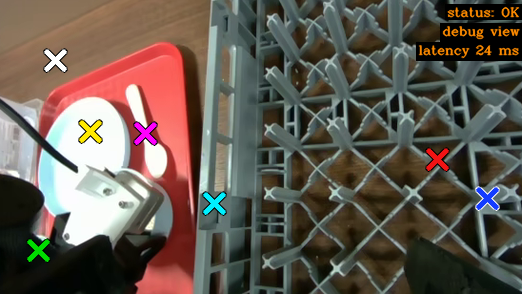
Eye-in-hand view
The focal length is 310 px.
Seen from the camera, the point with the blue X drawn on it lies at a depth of 239 mm.
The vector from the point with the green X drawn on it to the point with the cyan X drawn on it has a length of 129 mm.
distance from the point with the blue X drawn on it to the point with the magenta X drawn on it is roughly 382 mm
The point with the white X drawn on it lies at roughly 559 mm from the camera.
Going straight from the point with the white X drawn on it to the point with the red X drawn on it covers 632 mm.
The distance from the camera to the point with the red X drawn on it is 277 mm.
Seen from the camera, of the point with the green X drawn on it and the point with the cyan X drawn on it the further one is the point with the cyan X drawn on it.
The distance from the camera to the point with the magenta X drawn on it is 419 mm.
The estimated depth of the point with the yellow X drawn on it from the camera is 474 mm.
